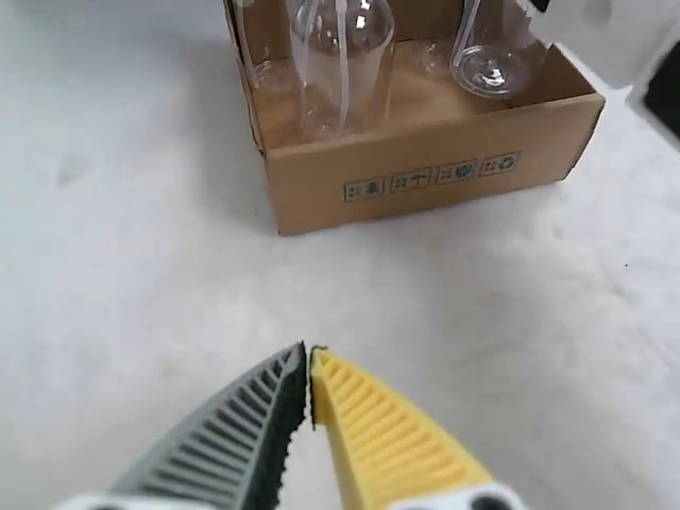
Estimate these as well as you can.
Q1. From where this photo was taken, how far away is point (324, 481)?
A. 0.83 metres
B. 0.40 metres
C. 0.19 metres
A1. C. 0.19 metres

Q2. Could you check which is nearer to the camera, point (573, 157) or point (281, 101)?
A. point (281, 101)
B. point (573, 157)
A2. B. point (573, 157)

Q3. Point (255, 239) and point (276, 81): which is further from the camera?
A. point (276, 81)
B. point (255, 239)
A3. A. point (276, 81)

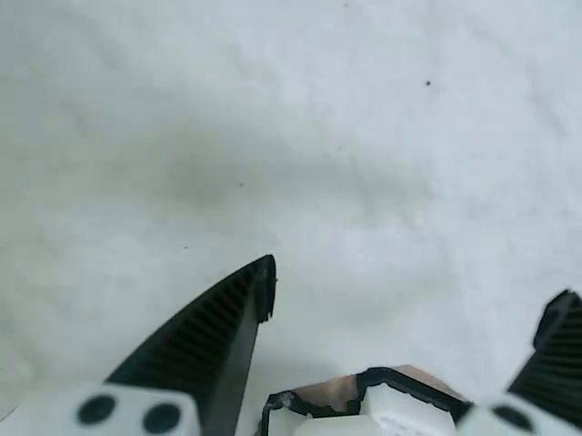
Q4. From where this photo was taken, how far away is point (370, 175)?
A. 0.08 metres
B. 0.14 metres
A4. B. 0.14 metres

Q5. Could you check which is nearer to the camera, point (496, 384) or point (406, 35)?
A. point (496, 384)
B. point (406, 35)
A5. B. point (406, 35)

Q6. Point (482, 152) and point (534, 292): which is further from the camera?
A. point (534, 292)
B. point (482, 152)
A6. A. point (534, 292)

